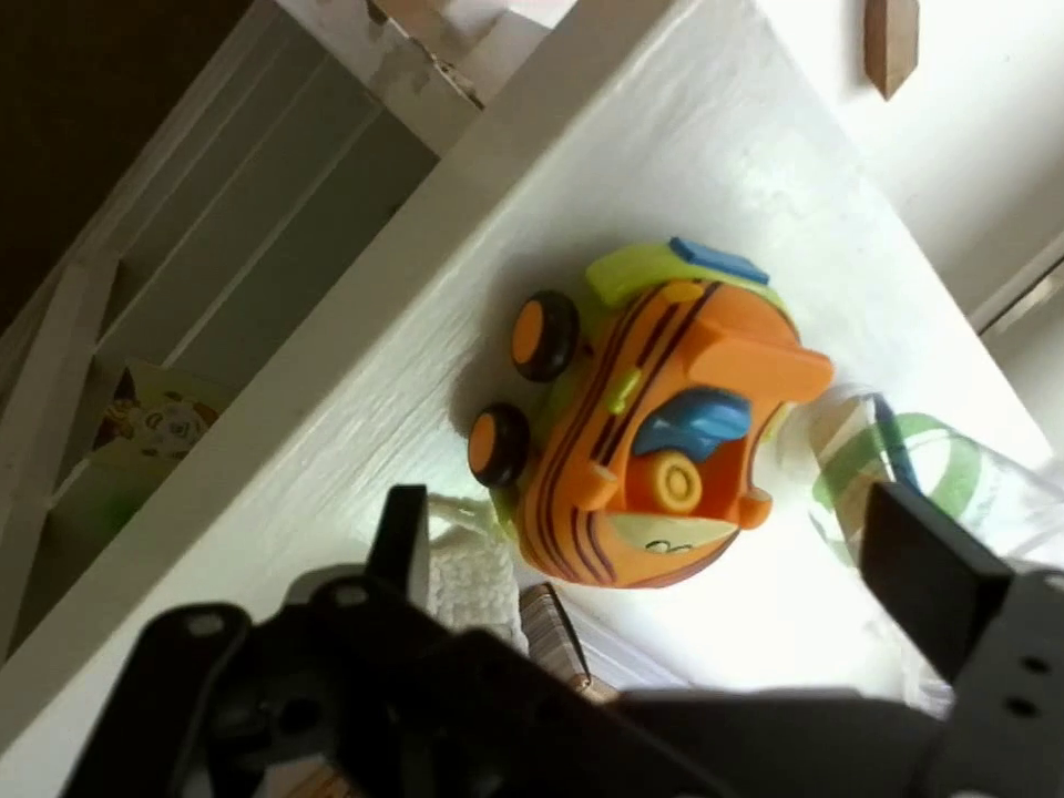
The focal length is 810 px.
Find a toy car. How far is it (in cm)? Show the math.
Position in the image: (677, 367)
Opposite edges: (566, 579), (719, 252)
Size in pixels = sqrt((719 - 566)^2 + (579 - 252)^2) = 361 px
Actual size: about 11.5 cm
Depth = focal length * actual size / size in pixels = 810 * 11.5 / 361 = 25.8 cm
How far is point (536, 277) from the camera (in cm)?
26.4
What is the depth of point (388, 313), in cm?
26.3
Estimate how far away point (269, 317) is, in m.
0.656
